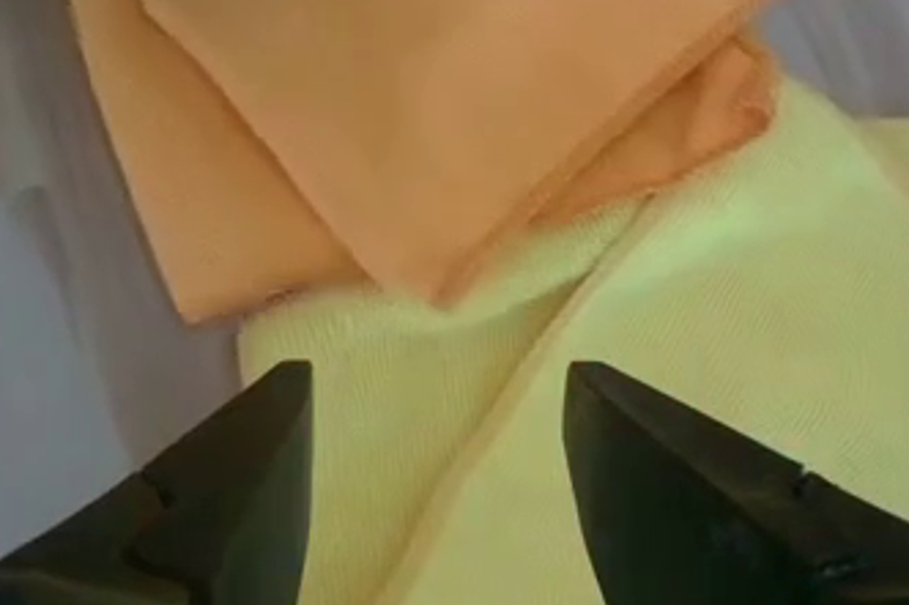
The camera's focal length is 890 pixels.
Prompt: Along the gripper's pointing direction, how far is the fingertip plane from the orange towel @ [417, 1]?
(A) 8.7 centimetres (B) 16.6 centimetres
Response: B

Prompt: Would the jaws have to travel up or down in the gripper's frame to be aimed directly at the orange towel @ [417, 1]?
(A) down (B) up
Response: B

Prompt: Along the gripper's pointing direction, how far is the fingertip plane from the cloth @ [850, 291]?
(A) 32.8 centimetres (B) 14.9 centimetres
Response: B

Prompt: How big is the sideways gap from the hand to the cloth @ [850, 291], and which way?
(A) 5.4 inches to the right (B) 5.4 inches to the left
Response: A

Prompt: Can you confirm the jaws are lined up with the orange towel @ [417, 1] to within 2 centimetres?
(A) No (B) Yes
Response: A

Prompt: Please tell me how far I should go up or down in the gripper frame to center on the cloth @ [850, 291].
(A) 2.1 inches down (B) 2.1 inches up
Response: A

